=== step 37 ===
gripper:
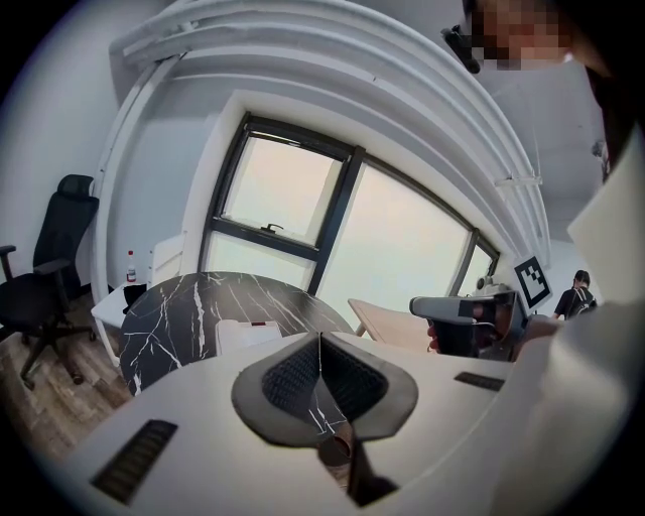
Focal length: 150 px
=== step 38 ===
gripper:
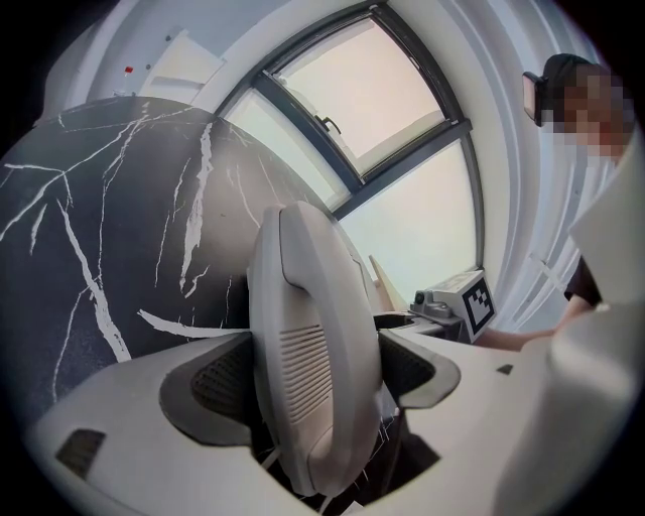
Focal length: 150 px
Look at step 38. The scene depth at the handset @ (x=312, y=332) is 0.101 meters.
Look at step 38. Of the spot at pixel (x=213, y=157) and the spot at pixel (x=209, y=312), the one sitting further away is the spot at pixel (x=213, y=157).
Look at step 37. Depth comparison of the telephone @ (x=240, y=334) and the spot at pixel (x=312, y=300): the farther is the spot at pixel (x=312, y=300).
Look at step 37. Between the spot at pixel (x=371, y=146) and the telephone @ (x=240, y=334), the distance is 1.315 meters.
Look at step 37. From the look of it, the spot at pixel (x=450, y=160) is 0.863 meters from the camera.
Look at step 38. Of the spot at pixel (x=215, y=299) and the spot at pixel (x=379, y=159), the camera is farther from the spot at pixel (x=379, y=159).
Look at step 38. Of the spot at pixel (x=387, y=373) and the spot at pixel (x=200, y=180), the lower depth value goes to the spot at pixel (x=387, y=373).
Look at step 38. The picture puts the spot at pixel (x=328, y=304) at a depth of 0.083 meters.
